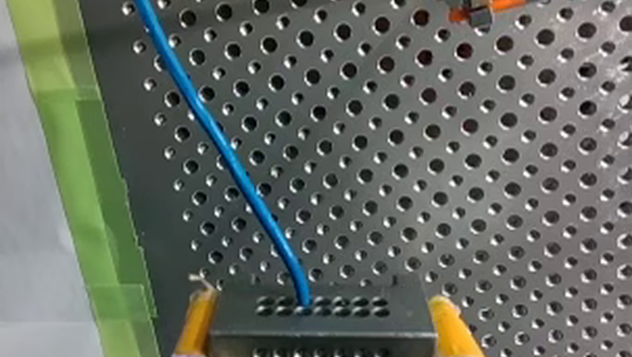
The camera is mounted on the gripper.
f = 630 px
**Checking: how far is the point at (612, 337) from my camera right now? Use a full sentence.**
In this image, the depth of the point at (612, 337) is roughly 38.0 cm.

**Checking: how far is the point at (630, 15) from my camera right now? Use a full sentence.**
In this image, the depth of the point at (630, 15) is roughly 31.9 cm.

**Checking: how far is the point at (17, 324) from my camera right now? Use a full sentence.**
In this image, the depth of the point at (17, 324) is roughly 42.7 cm.

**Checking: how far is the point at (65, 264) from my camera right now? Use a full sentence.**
In this image, the depth of the point at (65, 264) is roughly 40.3 cm.

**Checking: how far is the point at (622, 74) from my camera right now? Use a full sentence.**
In this image, the depth of the point at (622, 74) is roughly 32.7 cm.

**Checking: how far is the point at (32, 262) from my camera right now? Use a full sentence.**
In this image, the depth of the point at (32, 262) is roughly 40.7 cm.

